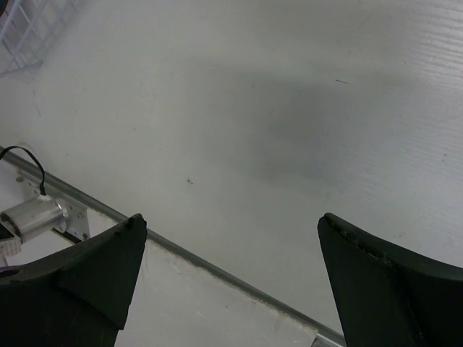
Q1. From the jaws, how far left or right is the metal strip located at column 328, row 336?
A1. To line the gripper up with the metal strip located at column 328, row 336, it needs to move 11.4 centimeters to the right.

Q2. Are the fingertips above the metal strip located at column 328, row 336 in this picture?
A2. Yes.

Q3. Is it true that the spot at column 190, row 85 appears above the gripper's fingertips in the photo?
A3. Yes.

